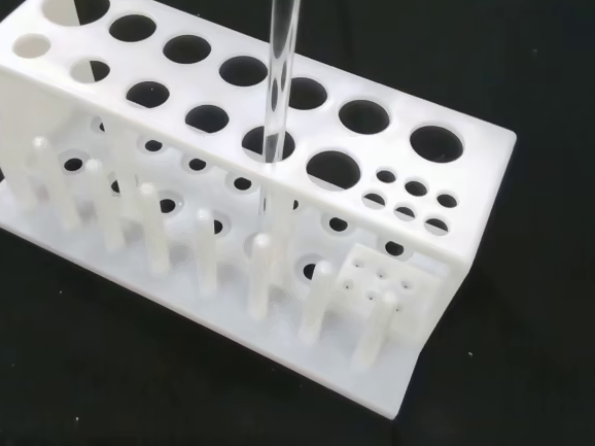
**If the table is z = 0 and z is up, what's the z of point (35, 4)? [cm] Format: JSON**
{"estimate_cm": 8.8}

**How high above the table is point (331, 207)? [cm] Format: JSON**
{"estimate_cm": 8.7}

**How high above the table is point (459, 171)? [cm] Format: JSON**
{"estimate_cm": 8.9}

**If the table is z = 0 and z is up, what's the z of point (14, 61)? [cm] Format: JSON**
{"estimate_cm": 8.8}

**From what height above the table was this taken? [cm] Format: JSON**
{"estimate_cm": 28.0}

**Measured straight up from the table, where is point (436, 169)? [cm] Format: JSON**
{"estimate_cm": 8.9}

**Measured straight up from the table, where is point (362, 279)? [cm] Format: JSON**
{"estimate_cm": 1.7}

